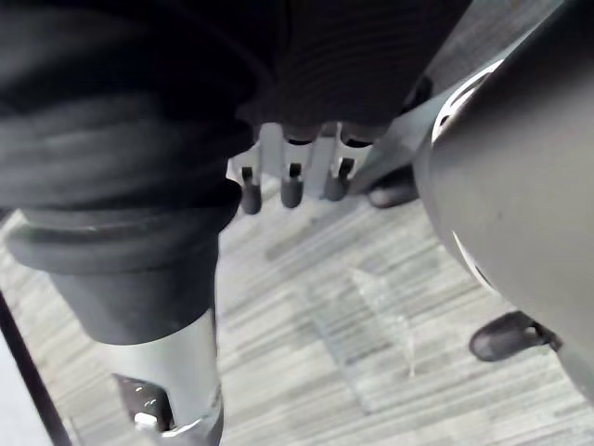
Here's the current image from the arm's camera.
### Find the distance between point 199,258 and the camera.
14.5 centimetres

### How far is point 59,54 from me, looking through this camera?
7.7 centimetres

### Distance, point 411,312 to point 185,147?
62.5 centimetres

